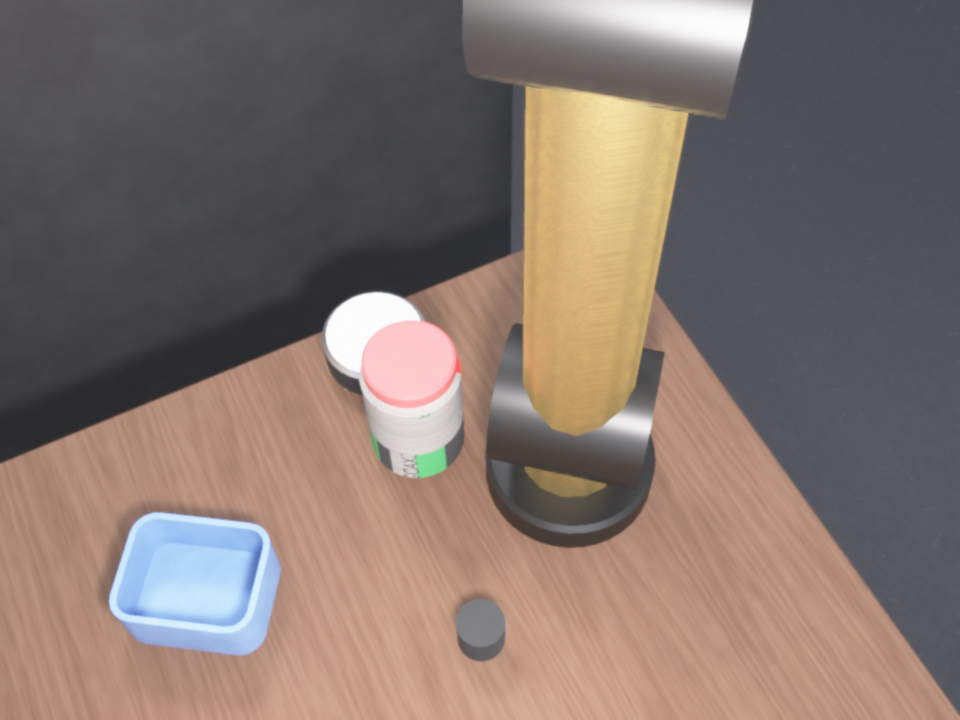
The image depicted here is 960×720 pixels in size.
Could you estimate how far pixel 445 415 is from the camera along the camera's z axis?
2.685 ft

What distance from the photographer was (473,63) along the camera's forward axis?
0.458 m

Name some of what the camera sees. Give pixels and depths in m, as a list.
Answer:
- jar (413, 398): 0.786 m

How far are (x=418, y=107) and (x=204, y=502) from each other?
441mm

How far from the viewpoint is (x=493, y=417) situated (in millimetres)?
761

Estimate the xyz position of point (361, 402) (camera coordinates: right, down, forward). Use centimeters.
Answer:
(-9.6, 3.4, 92.4)

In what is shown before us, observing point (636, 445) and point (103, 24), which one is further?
point (103, 24)

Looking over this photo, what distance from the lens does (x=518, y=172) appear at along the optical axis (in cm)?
186.9

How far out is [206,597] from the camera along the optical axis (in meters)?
0.834

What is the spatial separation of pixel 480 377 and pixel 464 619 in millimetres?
219

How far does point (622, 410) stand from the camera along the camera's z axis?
0.746 m

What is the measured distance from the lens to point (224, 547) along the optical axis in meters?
0.852

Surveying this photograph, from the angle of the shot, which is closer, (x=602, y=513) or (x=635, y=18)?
(x=635, y=18)

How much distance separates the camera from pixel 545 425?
2.478 ft

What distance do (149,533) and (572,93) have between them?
0.515 m

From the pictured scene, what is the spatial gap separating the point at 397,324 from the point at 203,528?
0.204m

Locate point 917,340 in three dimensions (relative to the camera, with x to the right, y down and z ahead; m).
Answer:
(0.647, -0.029, 1.683)

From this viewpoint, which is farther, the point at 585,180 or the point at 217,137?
the point at 217,137
